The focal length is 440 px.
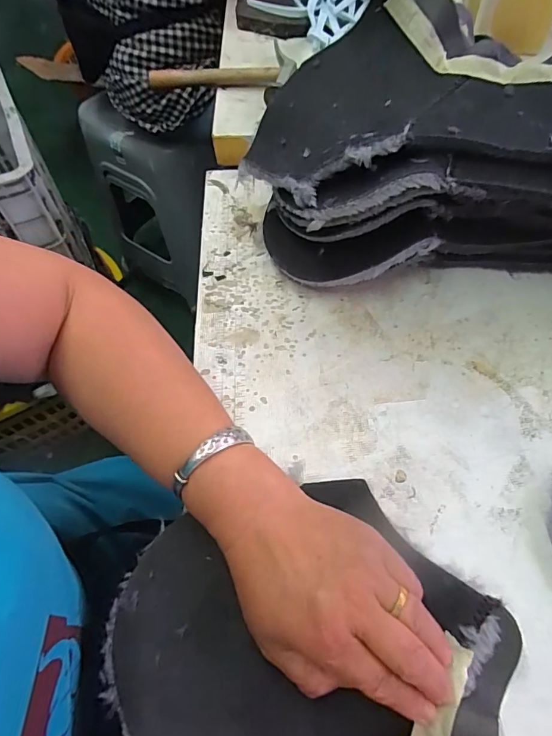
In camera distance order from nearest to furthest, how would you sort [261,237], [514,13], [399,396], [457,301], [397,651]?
[397,651] → [399,396] → [457,301] → [261,237] → [514,13]

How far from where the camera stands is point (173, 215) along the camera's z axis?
41.75 inches

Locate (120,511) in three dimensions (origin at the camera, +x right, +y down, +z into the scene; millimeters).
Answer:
(-149, 142, 474)

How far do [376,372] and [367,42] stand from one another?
0.32 meters

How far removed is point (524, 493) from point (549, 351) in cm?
14.0

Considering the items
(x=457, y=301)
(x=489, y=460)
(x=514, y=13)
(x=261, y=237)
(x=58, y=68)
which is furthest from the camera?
(x=58, y=68)

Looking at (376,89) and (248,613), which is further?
(376,89)

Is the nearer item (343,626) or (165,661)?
(343,626)

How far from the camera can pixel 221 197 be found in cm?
51.3

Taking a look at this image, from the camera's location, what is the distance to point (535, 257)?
405 mm

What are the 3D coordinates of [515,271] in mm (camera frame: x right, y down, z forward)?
(250, -100, 421)

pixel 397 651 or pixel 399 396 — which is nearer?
pixel 397 651

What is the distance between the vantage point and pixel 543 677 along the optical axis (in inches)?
10.23

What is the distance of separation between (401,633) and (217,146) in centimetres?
51.8

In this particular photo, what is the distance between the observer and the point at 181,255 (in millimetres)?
1163

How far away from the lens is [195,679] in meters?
0.27

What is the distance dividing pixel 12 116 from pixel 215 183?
415 millimetres

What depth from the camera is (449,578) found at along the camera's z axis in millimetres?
283

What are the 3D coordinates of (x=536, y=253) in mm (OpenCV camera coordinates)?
(261, -114, 400)

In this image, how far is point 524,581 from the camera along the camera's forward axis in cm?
28.7

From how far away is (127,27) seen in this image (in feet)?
2.70

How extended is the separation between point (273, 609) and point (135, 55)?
0.94 m

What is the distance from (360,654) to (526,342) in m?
0.29
